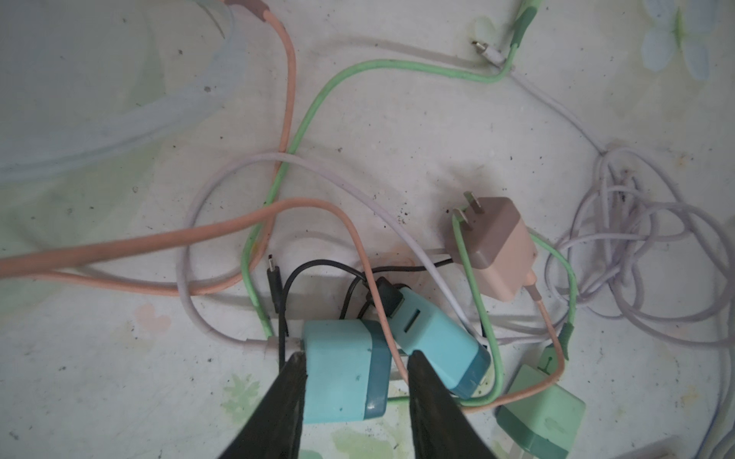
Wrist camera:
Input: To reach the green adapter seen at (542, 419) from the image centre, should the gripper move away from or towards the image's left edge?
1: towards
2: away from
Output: 2: away from
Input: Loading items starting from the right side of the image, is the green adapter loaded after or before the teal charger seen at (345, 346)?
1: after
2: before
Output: 2: before
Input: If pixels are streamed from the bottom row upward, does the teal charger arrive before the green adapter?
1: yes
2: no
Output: 2: no
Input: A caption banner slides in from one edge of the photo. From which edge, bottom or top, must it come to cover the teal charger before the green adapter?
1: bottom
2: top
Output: 2: top
